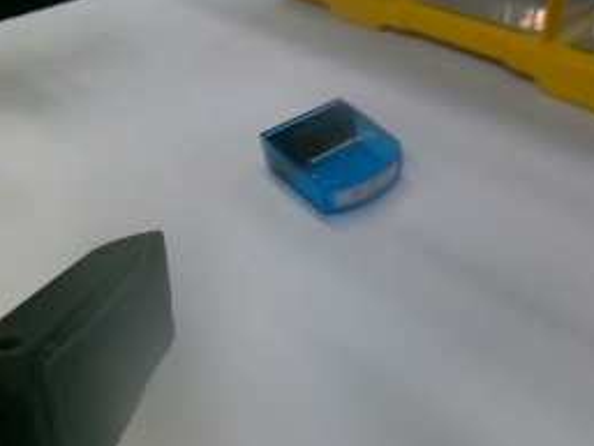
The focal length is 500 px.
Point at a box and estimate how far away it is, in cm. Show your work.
Pixel: (331, 155)
Endpoints: (286, 182), (387, 132)
Size in the image = √((387 − 286)² + (182 − 132)²) = 113 px
Physical size ≈ 5.5 cm
Depth = focal length × physical size ÷ size in the image = 500 × 5.5 ÷ 113 = 24.3 cm
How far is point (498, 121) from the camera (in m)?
0.28
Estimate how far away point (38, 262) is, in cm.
22.5
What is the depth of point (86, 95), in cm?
33.8
